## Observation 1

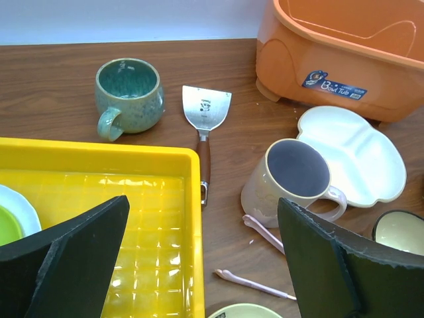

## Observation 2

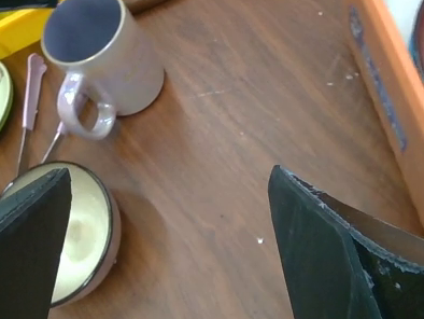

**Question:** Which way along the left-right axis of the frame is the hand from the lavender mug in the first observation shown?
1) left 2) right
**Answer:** 1

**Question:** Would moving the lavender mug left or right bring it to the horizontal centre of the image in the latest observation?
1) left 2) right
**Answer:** 2

